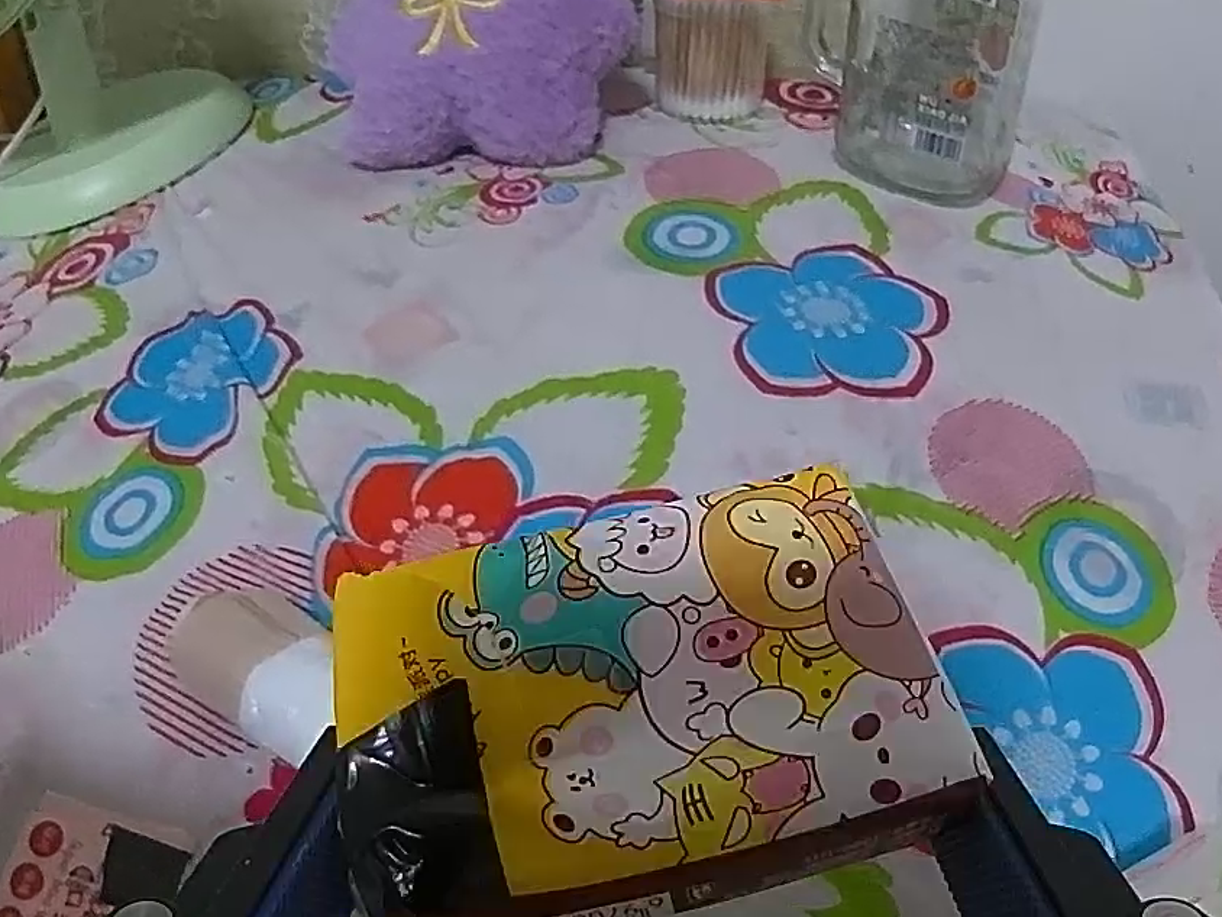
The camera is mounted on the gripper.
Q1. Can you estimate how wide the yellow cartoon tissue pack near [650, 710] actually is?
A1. ~48 millimeters

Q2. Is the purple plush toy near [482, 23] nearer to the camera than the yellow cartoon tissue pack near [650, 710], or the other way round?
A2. the yellow cartoon tissue pack

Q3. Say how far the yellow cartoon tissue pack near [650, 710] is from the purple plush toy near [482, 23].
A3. ~332 millimeters

